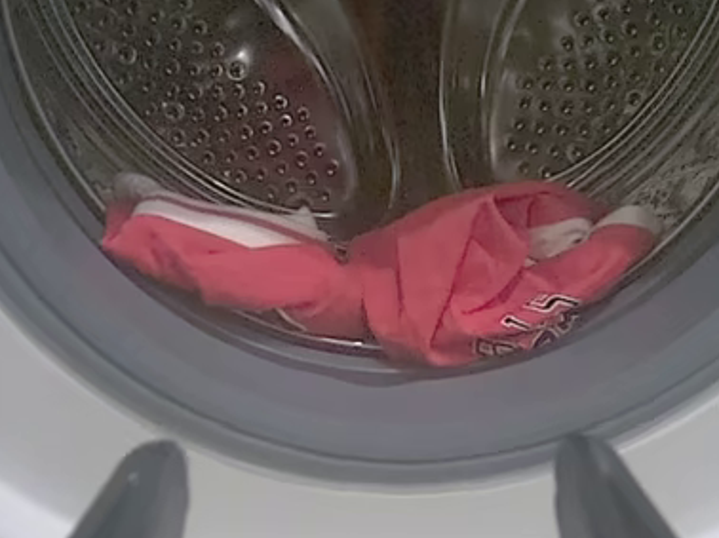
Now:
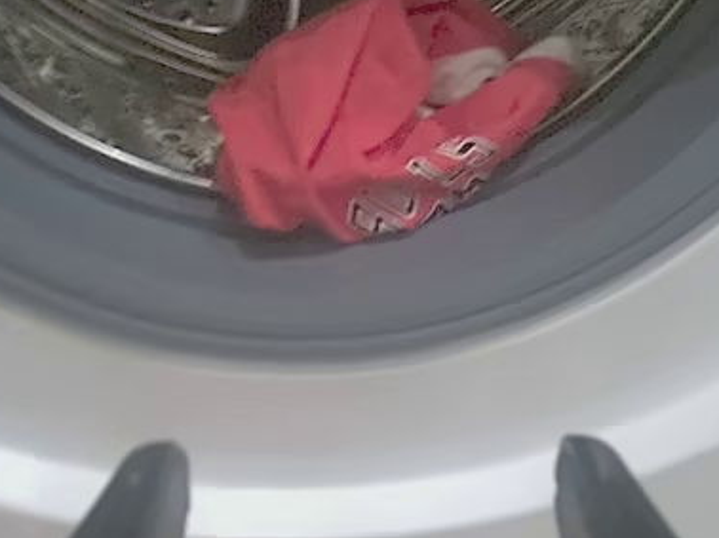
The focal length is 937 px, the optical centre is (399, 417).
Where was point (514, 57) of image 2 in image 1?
[596, 224]
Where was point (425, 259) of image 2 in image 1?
[520, 394]
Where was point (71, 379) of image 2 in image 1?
[228, 501]
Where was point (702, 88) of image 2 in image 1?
out of view
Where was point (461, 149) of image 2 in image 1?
[547, 304]
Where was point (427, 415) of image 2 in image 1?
[526, 528]
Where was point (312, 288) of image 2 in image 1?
[427, 420]
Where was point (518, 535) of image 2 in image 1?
out of view
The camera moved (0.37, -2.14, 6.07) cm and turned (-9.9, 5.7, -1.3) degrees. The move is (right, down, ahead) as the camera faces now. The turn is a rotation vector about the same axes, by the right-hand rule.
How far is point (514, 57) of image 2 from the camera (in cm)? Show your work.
Same point in image 1: (596, 224)
Lens distortion: small
With the camera's turn undone = (596, 224) rotated by (9.9, -5.7, 1.3) degrees = (514, 56)
Shift in y = 56 - 57 = -1 px, too small to triangulate
Depth: about 35.3 cm
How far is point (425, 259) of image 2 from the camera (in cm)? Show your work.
Same point in image 1: (520, 394)
Lens distortion: small
With the camera's turn undone = (520, 394) rotated by (9.9, -5.7, 1.3) degrees = (430, 232)
Shift in y = 232 - 259 = -27 px
Pixels from centre = 232 - 417 = -185 px
Depth = (focal length * move down - pixels from centre * move ahead) / shift = (937 * (-2.14) - (-185) * 6.07) / (-27) = (-2005.18 - (-1122.95)) / (-27) = -882.23 / (-27) = 32.7 cm
